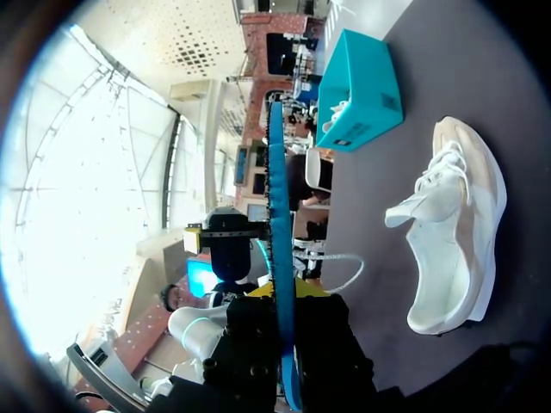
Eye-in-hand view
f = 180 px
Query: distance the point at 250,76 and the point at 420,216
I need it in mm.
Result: Approximately 6946 millimetres.
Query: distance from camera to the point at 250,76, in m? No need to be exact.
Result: Roughly 4.97 metres from the viewpoint.
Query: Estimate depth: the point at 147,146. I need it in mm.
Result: About 5215 millimetres.
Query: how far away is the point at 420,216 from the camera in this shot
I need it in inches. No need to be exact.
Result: About 5 inches from the camera.
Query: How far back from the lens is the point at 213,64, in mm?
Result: Close to 4475 millimetres.
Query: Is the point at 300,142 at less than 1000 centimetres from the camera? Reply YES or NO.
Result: YES
